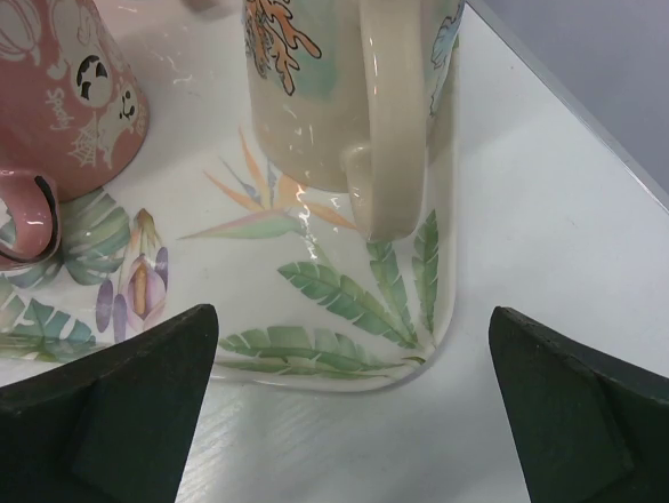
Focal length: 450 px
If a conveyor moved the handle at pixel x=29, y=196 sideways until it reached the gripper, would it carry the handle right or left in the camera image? right
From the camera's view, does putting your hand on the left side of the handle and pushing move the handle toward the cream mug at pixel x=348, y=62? yes
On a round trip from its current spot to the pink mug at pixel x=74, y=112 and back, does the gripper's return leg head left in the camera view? no
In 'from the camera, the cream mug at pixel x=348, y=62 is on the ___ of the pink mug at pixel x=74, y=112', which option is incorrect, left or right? left
